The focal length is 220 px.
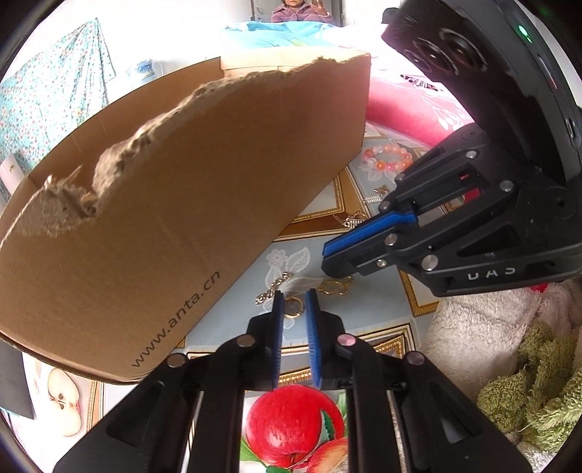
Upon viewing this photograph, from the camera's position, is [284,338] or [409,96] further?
[409,96]

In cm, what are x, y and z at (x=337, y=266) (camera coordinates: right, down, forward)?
(2.8, 1.3, 13.3)

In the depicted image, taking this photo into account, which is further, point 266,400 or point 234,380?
point 266,400

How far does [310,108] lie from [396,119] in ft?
0.872

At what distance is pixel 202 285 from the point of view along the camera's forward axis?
0.368 feet

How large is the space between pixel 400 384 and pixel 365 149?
0.227 metres

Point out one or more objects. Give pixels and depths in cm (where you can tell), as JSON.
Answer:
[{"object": "torn brown cardboard box", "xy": [189, 189], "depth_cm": 7.7}, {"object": "silver chain", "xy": [271, 289]}, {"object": "gold charm", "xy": [337, 286], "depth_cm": 13.3}, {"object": "gold ring", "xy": [293, 306]}]

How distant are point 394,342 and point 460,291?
5.4cm

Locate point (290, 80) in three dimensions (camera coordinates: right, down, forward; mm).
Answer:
(0, -79, 86)

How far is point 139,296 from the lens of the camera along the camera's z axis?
3.04 inches

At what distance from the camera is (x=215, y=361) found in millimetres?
64

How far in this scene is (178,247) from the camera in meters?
0.086

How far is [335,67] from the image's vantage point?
0.351 feet

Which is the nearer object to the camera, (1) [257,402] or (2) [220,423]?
(2) [220,423]

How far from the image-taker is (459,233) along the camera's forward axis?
7.5cm

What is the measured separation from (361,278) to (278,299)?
0.186ft

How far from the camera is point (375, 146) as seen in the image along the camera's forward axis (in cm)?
22.3

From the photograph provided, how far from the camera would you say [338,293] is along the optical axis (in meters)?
0.131
